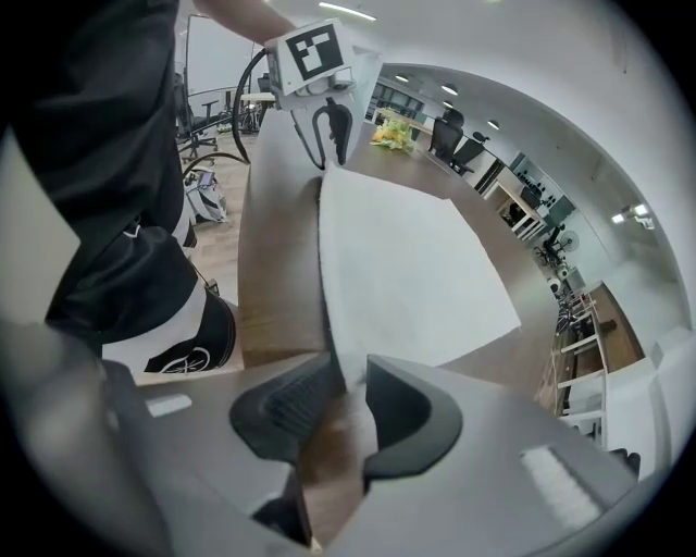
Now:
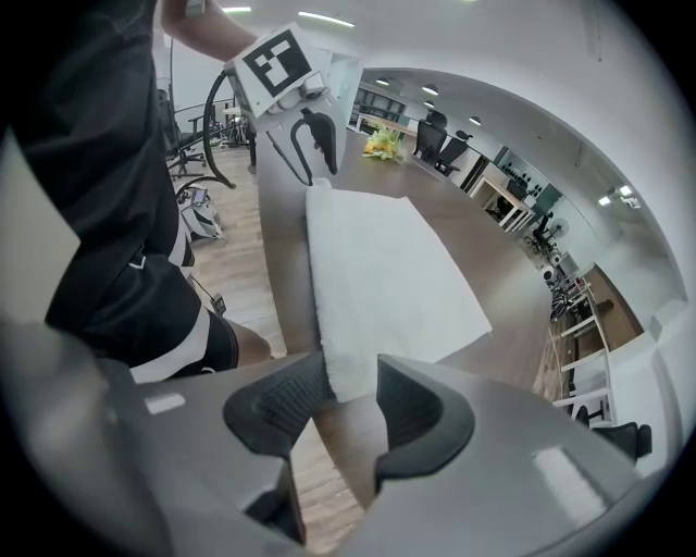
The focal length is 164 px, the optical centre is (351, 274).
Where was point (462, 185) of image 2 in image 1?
[476, 186]
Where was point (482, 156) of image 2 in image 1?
[497, 159]
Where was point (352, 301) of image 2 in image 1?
[325, 288]
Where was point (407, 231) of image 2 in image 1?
[405, 219]
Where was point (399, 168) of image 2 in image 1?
[411, 160]
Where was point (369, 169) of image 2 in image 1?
[378, 157]
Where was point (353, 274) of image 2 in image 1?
[333, 258]
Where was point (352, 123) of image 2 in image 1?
[368, 117]
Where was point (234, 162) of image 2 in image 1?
[245, 148]
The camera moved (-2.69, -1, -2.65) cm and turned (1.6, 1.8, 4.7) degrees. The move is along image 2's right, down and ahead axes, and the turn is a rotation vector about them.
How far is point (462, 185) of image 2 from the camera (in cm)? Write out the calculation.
In image 1: (476, 186)
Lens distortion: too large to triangulate
Estimated depth ≈ 226.2 cm
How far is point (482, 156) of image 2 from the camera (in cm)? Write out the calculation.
In image 1: (497, 159)
Lens distortion: too large to triangulate
Estimated depth ≈ 182.5 cm
